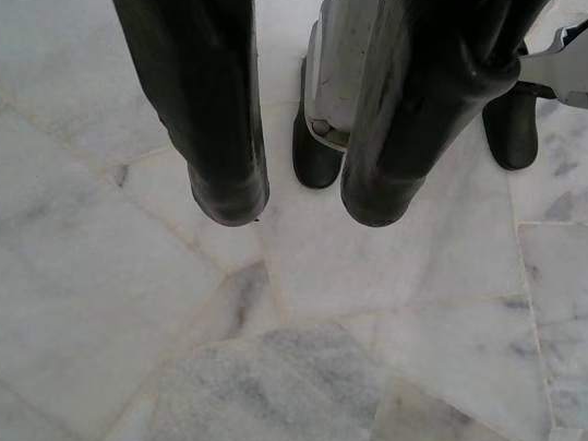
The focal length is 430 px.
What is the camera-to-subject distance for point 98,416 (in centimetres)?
60.8

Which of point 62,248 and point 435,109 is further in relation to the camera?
point 62,248

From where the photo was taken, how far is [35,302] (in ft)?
1.976

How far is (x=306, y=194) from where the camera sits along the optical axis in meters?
0.615

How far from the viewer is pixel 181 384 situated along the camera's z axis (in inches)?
24.13

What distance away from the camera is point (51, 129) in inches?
23.47

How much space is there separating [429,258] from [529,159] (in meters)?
0.200

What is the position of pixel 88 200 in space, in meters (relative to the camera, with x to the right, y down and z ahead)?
(-0.282, -0.027, 0.602)

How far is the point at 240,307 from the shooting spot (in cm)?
61.3

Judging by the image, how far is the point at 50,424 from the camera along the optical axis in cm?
60.6

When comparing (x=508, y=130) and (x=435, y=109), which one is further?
(x=508, y=130)

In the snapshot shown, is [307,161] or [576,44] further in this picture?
[307,161]

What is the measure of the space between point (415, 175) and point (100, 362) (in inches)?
25.31

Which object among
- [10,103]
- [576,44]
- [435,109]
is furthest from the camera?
[10,103]

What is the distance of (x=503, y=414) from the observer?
0.636 m

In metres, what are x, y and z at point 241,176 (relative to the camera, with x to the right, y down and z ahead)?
(-0.009, -0.008, 0.080)

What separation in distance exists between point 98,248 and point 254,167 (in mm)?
588

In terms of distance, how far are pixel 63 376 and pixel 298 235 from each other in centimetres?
38.5

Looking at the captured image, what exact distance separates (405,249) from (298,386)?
0.252 m

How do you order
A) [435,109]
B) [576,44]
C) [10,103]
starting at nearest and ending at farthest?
[435,109]
[576,44]
[10,103]

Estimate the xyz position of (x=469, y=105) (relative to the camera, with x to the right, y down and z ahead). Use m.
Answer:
(0.024, -0.016, 0.060)

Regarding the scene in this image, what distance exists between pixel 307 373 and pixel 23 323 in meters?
0.404

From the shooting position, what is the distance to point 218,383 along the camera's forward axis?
2.015ft
